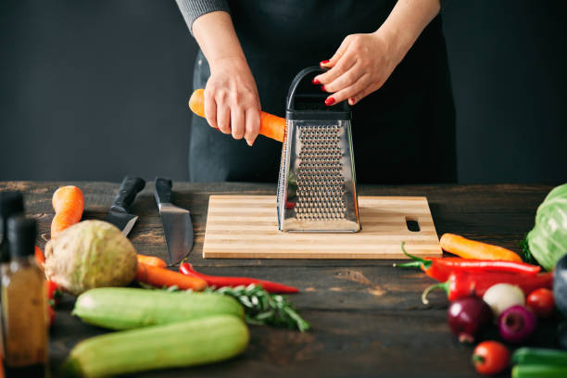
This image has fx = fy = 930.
The kitchen knife at (173,222) is at a depth of one hundred thirty-seven centimetres.
The green zucchini at (148,308) is at a depth of one hundred eight centimetres.
The red chili pepper at (465,265) is at a depth of one hundred twenty-two centimetres.
The metal box grater is at a depth of one hundred thirty-four centimetres.
The orange carrot at (266,119) is at a depth of one hundred thirty-five centimetres.
